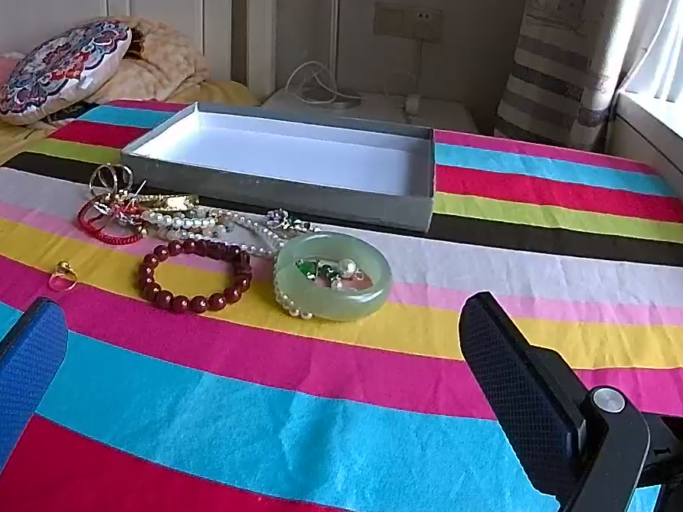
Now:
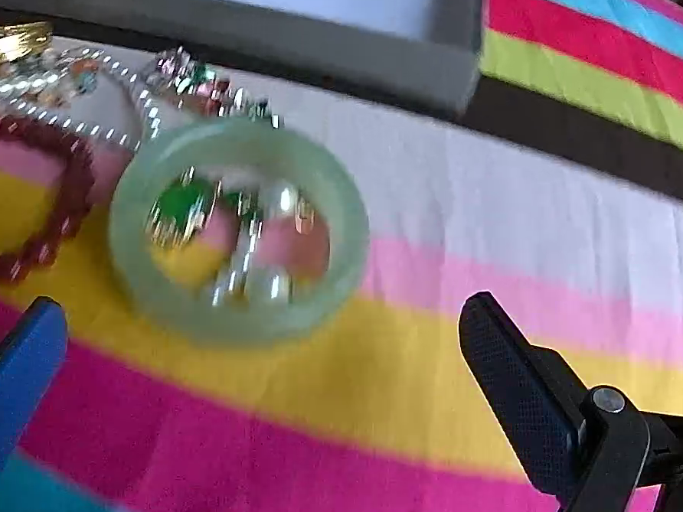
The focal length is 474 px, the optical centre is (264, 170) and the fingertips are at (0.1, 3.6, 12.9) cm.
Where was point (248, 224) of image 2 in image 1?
[334, 278]
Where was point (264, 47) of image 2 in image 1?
[319, 208]
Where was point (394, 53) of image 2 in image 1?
[390, 205]
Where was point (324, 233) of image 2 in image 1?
[368, 280]
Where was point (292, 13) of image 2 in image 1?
[335, 188]
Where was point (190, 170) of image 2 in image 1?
[302, 259]
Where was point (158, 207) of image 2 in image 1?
[293, 271]
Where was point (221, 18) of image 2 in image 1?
[294, 193]
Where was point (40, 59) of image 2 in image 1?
[196, 212]
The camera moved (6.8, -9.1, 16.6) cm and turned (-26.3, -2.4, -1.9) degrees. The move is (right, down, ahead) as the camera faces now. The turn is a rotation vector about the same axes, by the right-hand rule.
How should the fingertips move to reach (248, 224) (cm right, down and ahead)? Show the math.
Same point in image 1: (334, 278)
Lens distortion: small
With the camera's turn undone = (334, 278) rotated by (26.3, 2.4, 1.9) degrees = (355, 59)
Disparity in y = 59 - 224 = -165 px
Pixels from centre = 59 - 170 = -111 px
Depth = (focal length · move down - pixels from centre · move ahead) / disparity = (474 · (-9.1) - (-111) · 16.6) / (-165) = (-4313.4 - (-1842.6)) / (-165) = -2470.8 / (-165) = 15.0 cm
Right of the camera = (x - centre x) · depth / focal length = (248 - 264) · 15.0 / 474 = -0.5 cm
Down from the camera = (y - centre y) · depth / focal length = (224 - 170) · 15.0 / 474 = 1.7 cm
Offset = (right, down, depth) - fingertips = (-0.5, 1.7, 15.0) - (0.1, 3.6, 12.9) = (-0.6, -1.9, 2.1) cm
Would closing now pinch that exact spot? no
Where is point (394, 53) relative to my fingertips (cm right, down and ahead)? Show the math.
Same point in image 1: (390, 205)
Lens distortion: too large to triangulate
Depth ≈ 18.5 cm
Right of the camera ≈ 5.3 cm
Down from the camera ≈ -4.8 cm
Offset = (right, down, depth) - fingertips = (5.3, -4.8, 18.5) - (0.1, 3.6, 12.9) = (5.2, -8.4, 5.6) cm
Would closing now pinch that exact spot? no
